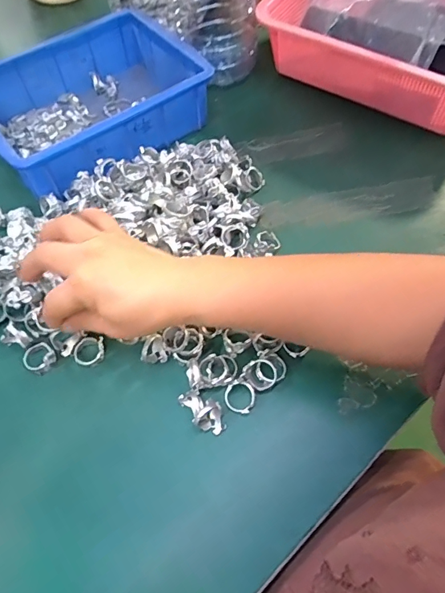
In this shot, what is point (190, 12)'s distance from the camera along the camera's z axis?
0.556m

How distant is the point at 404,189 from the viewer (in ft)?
1.528

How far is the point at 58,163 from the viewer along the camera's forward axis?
0.432 meters

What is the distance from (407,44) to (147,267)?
0.405 metres

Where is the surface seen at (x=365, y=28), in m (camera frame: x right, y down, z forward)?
(0.163, -0.306, 0.485)

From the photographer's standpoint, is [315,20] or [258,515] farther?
[315,20]

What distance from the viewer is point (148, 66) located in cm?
56.4

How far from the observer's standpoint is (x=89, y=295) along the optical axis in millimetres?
286

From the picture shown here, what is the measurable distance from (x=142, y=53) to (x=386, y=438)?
1.768 ft

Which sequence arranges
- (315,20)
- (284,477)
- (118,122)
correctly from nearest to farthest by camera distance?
(284,477) < (118,122) < (315,20)

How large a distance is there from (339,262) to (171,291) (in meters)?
0.120

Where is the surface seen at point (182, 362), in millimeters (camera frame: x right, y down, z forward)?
(-34, 56, 362)

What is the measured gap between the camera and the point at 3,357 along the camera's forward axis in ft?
1.231

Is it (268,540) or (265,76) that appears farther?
(265,76)

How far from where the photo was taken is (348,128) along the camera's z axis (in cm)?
54.2

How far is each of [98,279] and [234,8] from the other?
410mm

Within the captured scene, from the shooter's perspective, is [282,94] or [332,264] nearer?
[332,264]

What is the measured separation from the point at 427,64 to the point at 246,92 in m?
0.216

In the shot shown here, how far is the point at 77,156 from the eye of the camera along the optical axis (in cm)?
44.0

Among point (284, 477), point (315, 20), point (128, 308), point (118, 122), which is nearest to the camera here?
point (128, 308)

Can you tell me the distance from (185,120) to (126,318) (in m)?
0.300

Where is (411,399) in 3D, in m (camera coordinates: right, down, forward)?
(0.158, 0.087, 0.355)

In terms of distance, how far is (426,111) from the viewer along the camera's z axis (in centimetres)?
47.8
